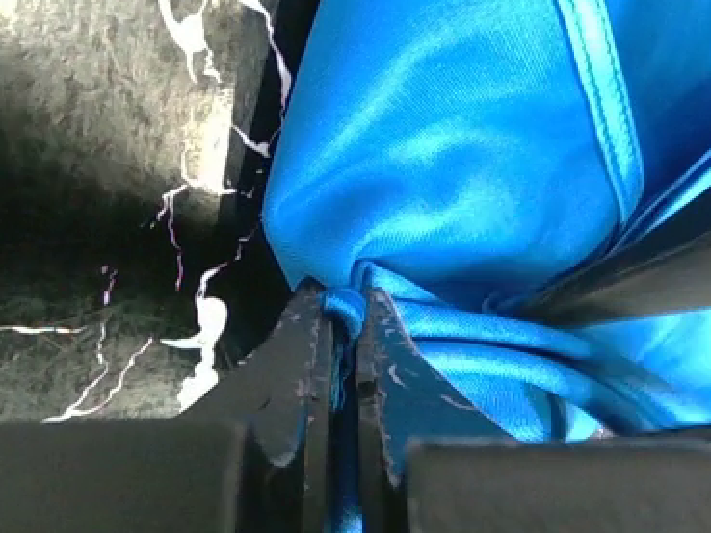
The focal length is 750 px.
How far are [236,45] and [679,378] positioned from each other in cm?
18.5

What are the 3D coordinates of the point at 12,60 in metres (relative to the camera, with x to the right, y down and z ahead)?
(-0.048, -0.029, 0.103)

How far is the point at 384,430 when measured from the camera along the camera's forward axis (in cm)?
8.6

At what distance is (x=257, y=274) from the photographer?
148mm

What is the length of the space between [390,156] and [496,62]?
0.030 m

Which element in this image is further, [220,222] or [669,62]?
[669,62]

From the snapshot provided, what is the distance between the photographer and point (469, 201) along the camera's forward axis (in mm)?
159

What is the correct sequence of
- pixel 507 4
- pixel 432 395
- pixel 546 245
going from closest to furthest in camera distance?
pixel 432 395
pixel 507 4
pixel 546 245

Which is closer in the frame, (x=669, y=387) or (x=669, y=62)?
(x=669, y=62)

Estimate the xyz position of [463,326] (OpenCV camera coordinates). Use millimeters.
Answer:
(23, 13, 164)

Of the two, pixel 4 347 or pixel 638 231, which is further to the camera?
pixel 638 231

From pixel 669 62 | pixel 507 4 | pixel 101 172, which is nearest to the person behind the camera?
pixel 101 172

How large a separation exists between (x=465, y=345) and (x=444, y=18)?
0.069 metres

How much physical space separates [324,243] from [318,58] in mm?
34

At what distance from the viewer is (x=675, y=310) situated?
19.2 cm

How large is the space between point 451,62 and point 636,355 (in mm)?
120

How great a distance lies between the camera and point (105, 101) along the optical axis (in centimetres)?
11.4

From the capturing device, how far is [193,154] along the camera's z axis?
12.7cm

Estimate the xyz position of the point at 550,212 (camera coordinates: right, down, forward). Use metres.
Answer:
(0.046, -0.013, 0.176)

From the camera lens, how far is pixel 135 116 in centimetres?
11.8

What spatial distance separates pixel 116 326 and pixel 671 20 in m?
0.163

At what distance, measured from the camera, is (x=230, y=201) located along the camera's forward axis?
13.6 cm

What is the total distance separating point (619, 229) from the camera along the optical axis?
0.192 metres
